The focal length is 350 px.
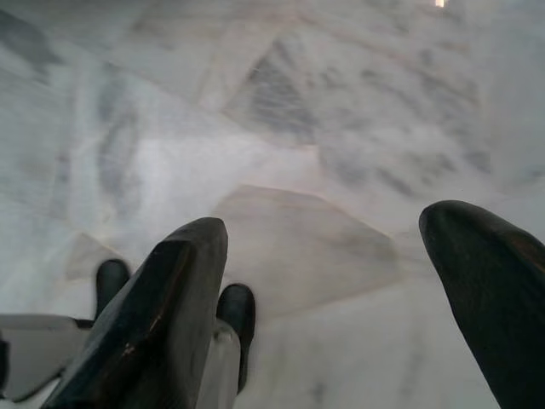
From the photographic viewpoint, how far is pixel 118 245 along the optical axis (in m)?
0.645

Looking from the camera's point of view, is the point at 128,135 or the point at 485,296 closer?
the point at 485,296

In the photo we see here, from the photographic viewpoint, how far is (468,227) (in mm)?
79

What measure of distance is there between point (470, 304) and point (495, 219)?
21 millimetres

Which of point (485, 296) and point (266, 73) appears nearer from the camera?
point (485, 296)

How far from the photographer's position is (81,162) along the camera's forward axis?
2.158 feet

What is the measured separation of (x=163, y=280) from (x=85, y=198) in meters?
0.682

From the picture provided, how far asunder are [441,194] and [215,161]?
0.431 meters

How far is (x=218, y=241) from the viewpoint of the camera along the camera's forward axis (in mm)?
88

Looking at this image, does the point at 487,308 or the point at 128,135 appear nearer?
the point at 487,308

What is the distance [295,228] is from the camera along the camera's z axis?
63.7cm

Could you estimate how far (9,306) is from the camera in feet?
2.123

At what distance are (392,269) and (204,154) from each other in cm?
41.2

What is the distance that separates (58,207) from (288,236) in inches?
17.57

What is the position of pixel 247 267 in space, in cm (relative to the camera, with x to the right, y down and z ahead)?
(-4.7, 12.1, 63.6)

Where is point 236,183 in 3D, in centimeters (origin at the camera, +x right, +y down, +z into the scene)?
(-6.9, -3.6, 64.5)

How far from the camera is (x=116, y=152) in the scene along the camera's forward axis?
656 mm

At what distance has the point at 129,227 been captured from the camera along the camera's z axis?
0.646 m

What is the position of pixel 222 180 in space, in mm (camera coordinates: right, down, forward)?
(-95, -43, 646)

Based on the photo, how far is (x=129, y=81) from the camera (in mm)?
679

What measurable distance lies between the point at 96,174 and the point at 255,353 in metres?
0.453
